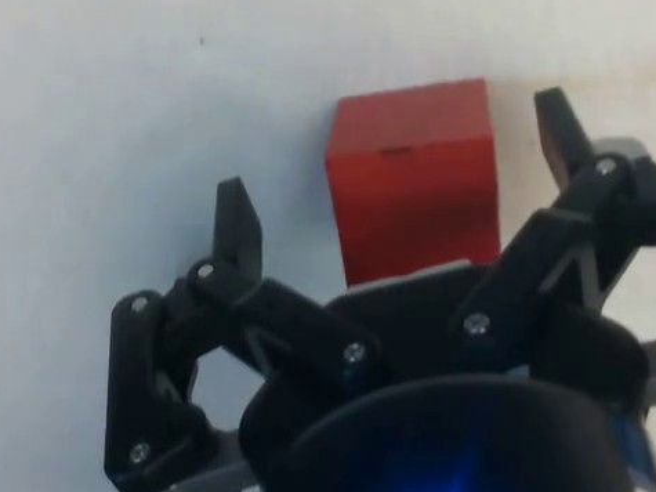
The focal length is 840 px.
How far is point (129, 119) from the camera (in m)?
0.305
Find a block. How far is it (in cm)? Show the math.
Pixel: (415, 176)
Edges: (331, 194), (496, 167)
Span in pixels = sqrt((496 - 331)^2 + (194 - 167)^2) = 167 px
True span ≈ 4.8 cm
Distance = focal length * true span / span in pixels = 840 * 4.8 / 167 = 24.1 cm
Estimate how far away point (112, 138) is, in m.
0.310
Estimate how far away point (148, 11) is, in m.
0.284
